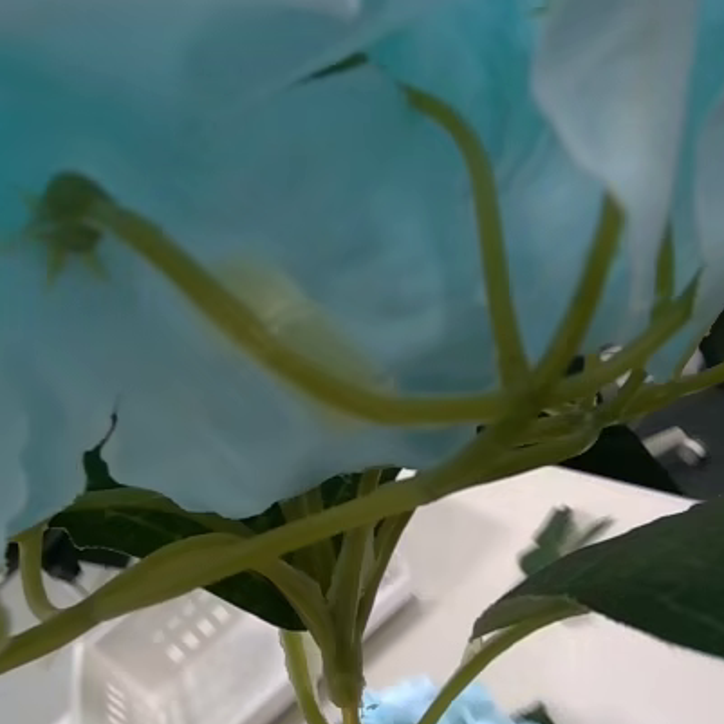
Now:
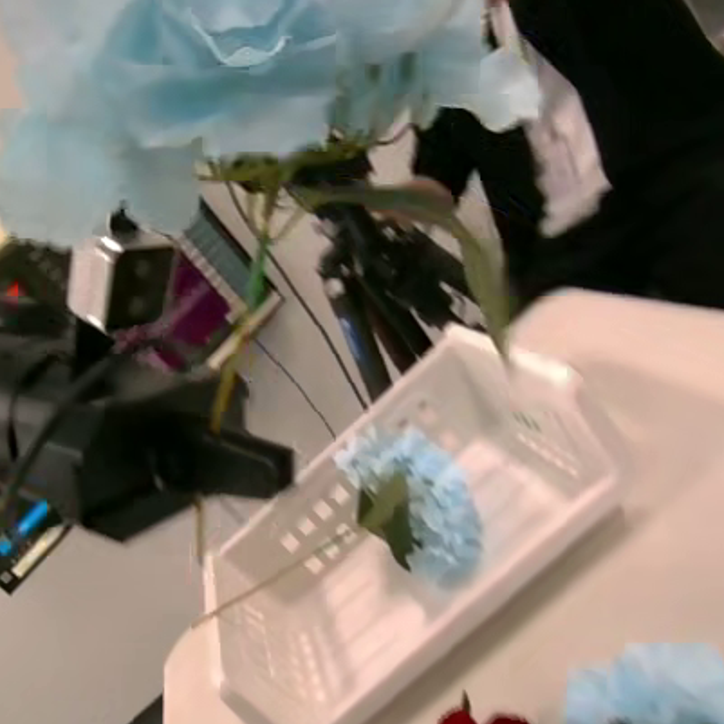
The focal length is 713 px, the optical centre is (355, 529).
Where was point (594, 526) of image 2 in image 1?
[397, 613]
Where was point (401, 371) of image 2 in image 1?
hidden
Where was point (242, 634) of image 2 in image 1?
[103, 709]
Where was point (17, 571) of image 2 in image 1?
out of view
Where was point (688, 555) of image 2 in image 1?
[457, 631]
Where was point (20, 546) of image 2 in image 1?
out of view
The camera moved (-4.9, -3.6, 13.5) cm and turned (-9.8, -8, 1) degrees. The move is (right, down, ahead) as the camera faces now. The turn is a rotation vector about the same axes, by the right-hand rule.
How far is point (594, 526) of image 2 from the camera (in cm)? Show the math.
In image 1: (397, 613)
Lens distortion: small
Without the rotation = (397, 613) rotated by (9.8, 8, -1) degrees = (499, 489)
Disparity in x = 499 − 594 = -95 px
Pixels from centre = 499 − 355 = 144 px
Depth = (focal length × move right − pixels from centre × move ahead) ÷ disparity = (713 × (-4.9) − 144 × 13.5) ÷ (-95) = (-3493.7 − 1944) ÷ (-95) = -5437.7 ÷ (-95) = 57.2 cm
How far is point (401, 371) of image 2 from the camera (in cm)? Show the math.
In image 1: hidden, so can't triangulate
Depth by eye ≈ 105.7 cm
